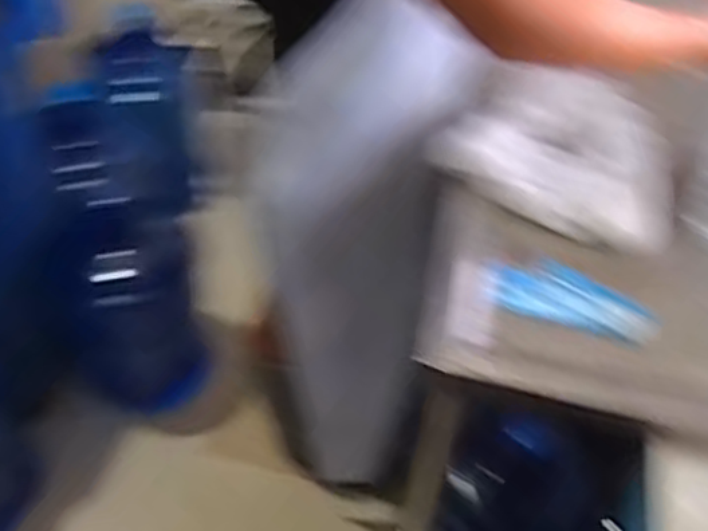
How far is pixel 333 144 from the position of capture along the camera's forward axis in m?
0.943

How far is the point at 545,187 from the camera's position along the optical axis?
0.813m

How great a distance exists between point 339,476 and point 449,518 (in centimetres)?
30.6

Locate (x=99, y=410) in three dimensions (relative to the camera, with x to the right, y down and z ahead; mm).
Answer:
(-470, 269, 1567)

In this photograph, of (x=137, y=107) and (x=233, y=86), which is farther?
(x=137, y=107)

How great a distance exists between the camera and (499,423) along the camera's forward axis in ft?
3.670

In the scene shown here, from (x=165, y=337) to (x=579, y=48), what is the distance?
3.481 ft

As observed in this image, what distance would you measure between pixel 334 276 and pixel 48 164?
2.473 ft

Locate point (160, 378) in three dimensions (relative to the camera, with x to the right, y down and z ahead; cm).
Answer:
(-36.0, 21.1, 157.4)

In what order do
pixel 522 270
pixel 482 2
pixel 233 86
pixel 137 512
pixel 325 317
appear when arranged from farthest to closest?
pixel 137 512 > pixel 325 317 > pixel 233 86 > pixel 522 270 > pixel 482 2

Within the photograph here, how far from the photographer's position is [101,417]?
5.141 feet

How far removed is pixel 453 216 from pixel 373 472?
703 millimetres

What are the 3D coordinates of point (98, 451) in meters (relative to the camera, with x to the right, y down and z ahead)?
(-0.471, 0.342, 1.562)

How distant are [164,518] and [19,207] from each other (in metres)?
0.634

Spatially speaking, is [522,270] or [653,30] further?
[522,270]

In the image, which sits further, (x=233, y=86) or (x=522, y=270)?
(x=233, y=86)

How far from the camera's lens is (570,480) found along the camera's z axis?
1087 mm

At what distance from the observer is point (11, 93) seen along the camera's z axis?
1.447m

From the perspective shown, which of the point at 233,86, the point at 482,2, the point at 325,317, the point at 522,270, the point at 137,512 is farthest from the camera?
the point at 137,512

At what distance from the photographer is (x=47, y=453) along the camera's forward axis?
1.548 metres

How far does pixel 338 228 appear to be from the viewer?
40.61 inches

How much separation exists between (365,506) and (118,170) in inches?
30.33

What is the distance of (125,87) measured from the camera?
1664 mm
